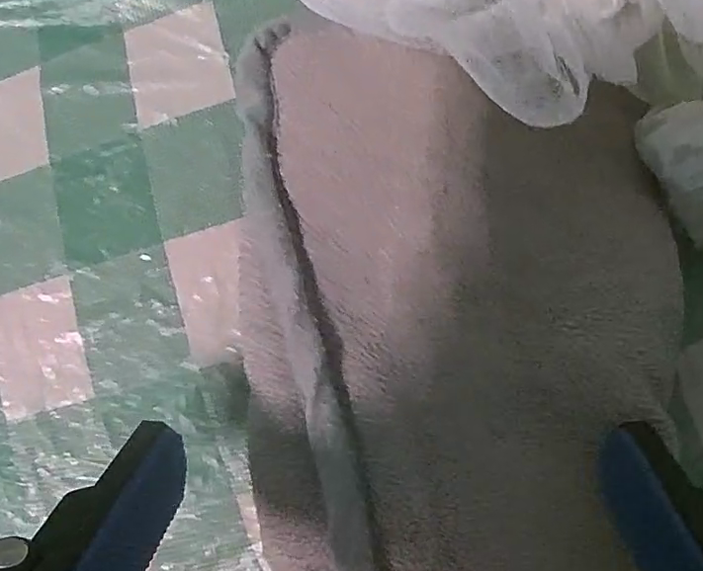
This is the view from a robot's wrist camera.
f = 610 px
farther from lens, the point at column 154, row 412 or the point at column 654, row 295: the point at column 154, row 412
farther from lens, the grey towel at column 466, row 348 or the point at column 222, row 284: the point at column 222, row 284
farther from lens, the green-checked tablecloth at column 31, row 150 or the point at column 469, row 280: the green-checked tablecloth at column 31, row 150
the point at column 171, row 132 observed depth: 162mm
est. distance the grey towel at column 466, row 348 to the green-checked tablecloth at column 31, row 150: 137mm
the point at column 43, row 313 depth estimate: 154mm
